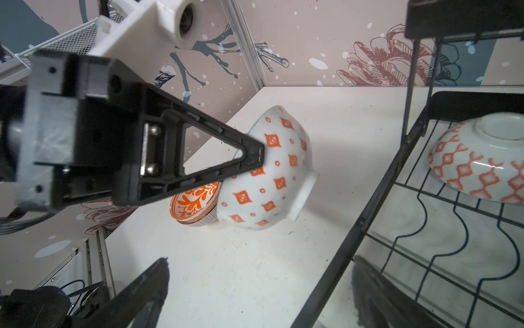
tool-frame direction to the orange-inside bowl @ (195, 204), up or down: down
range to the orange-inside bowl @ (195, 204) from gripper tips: 34 centimetres
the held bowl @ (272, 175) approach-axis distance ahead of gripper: 5 centimetres
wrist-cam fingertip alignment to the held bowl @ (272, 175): right: 1 centimetre, up: 2 centimetres
